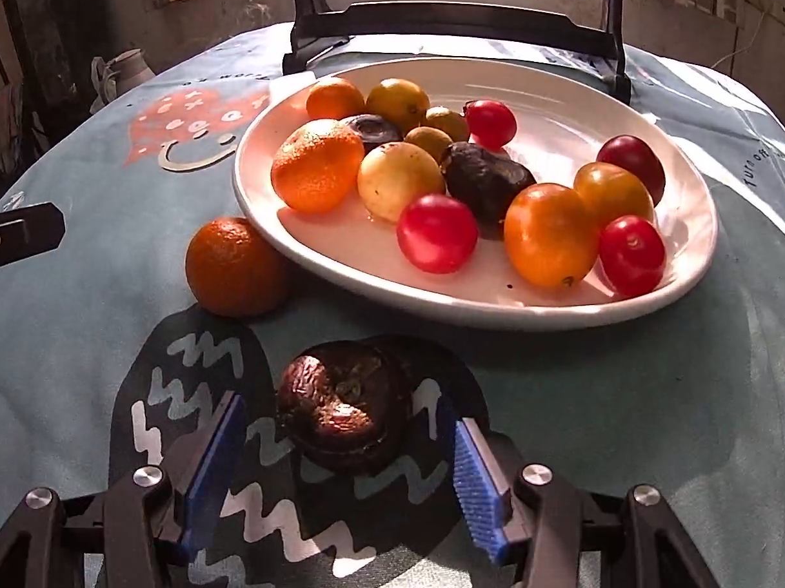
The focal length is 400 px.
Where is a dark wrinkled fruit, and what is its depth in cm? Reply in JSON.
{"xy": [342, 396], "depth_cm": 11.5}
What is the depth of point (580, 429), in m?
0.11
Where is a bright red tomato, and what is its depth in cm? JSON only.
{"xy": [436, 230], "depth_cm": 13.6}
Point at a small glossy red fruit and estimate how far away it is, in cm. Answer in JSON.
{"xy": [493, 122], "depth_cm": 20.0}
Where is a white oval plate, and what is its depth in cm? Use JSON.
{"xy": [565, 119], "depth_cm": 22.6}
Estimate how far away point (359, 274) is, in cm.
11.6
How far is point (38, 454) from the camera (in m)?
0.13
